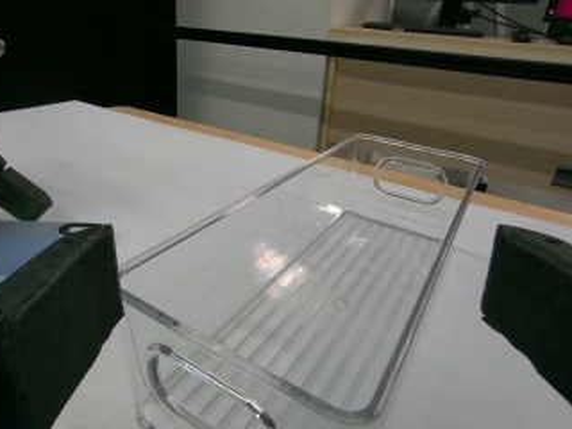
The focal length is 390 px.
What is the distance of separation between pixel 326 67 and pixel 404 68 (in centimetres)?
28.4

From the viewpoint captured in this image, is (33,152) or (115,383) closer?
(115,383)

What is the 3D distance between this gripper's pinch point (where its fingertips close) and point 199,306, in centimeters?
9.7

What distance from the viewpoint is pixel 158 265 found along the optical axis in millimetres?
153

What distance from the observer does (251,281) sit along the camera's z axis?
0.753 feet

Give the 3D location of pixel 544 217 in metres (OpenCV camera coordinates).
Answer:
(0.279, 0.003, 0.433)

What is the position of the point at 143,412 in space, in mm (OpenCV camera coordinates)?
(-57, 79, 151)

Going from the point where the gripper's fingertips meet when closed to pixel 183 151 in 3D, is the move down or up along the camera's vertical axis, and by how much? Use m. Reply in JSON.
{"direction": "up", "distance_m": 0.084}

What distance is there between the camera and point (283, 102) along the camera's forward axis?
1.594 meters

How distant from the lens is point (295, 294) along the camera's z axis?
24.5 centimetres

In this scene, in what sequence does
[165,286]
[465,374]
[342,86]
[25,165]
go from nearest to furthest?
1. [165,286]
2. [465,374]
3. [25,165]
4. [342,86]

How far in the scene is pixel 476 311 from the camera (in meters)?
0.246

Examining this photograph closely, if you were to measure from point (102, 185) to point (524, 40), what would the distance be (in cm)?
134.8

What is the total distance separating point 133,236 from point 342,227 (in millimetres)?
167

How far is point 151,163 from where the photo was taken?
428 mm

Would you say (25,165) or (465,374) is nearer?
(465,374)

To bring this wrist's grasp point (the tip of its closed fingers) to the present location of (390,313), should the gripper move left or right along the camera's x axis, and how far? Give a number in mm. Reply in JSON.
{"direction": "right", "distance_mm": 60}

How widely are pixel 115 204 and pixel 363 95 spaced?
1.277 metres

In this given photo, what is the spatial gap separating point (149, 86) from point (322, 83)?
685 mm

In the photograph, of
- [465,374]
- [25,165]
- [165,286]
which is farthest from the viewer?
[25,165]

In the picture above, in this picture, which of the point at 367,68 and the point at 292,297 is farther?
the point at 367,68

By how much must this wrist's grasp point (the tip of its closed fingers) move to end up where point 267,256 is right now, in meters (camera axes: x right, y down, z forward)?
(-0.015, 0.020, 0.127)

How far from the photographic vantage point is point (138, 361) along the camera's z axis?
5.39 inches

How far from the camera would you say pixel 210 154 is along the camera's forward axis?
0.470 meters

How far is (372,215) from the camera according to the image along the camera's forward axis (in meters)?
0.339

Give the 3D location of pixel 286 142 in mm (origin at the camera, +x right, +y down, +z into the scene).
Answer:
(2, -309, 1659)

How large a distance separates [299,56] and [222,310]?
4.724 ft
